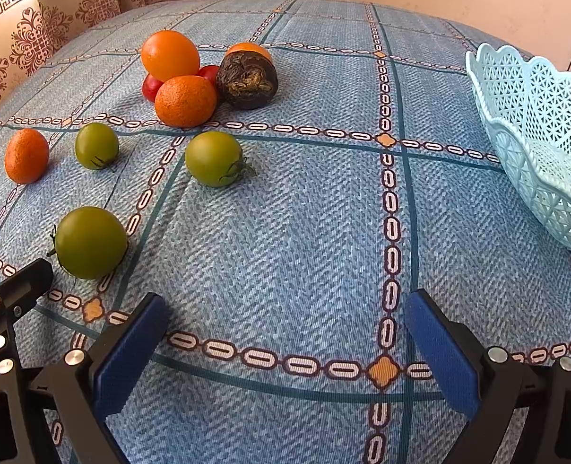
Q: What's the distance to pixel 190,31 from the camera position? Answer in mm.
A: 266 millimetres
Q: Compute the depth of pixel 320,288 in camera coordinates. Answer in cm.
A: 11.7 centimetres
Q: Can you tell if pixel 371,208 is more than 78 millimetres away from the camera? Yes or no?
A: yes
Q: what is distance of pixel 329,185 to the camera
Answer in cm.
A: 14.6 centimetres
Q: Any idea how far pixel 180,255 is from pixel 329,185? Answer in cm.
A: 8.1 centimetres
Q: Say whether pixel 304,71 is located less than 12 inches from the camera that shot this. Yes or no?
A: yes
